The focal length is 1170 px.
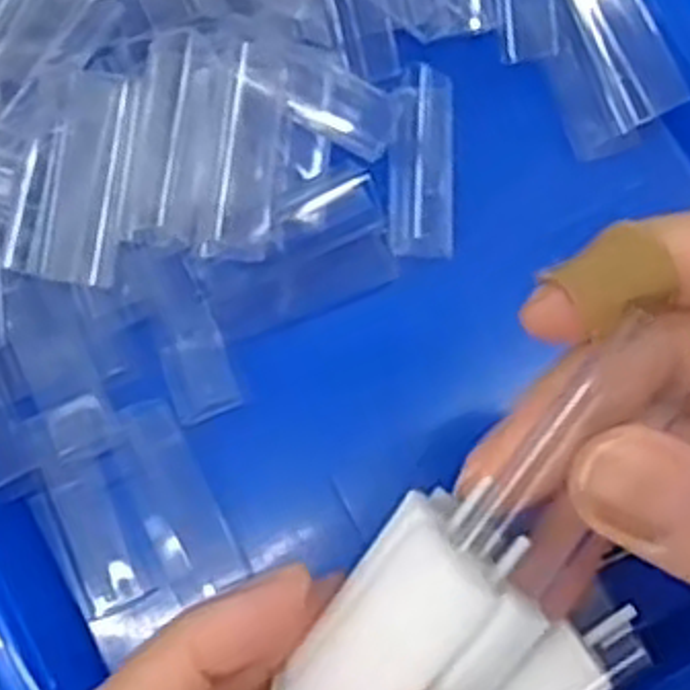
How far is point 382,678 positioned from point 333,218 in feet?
0.473

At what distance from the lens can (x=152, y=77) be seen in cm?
31.6

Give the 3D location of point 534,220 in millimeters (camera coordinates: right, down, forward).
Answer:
(55, -36, 340)

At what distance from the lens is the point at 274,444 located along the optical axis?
1.077 feet

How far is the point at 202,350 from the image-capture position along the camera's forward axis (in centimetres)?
32.7

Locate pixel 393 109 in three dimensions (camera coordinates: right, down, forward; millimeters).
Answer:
(14, -67, 332)

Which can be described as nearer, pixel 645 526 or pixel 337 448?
pixel 645 526

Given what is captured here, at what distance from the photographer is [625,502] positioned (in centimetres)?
20.5

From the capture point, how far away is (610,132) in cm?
34.0

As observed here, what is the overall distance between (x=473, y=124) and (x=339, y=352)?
0.077 meters

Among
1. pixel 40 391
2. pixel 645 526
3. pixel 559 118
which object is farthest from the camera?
pixel 559 118

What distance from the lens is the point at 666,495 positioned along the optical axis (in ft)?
0.670

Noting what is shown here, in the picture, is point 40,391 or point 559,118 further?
point 559,118

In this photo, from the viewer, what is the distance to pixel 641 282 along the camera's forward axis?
0.702 feet

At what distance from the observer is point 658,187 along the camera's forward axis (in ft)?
1.132

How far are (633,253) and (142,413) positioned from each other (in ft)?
0.503

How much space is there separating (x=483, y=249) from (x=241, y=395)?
0.264 feet

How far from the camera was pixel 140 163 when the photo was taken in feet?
1.041

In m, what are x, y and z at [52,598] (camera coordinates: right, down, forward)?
(-0.077, 0.066, 0.311)

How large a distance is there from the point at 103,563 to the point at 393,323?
0.338 ft

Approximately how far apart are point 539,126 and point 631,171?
3.0 centimetres

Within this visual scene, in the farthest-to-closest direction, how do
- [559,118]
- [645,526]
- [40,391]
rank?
[559,118]
[40,391]
[645,526]
